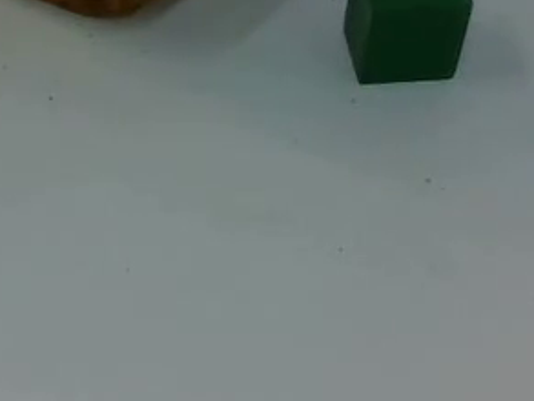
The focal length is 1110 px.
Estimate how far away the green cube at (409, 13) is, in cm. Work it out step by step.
Actual span ≈ 6.3 cm
Edge pixels: (348, 17), (471, 10)
Span in pixels = √((471 − 348)² + (17 − 10)²) = 123 px
Depth = focal length × actual span ÷ span in pixels = 1110 × 6.3 ÷ 123 = 56.9 cm
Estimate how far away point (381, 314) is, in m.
0.481
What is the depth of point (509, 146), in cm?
54.5
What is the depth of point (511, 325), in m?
0.475
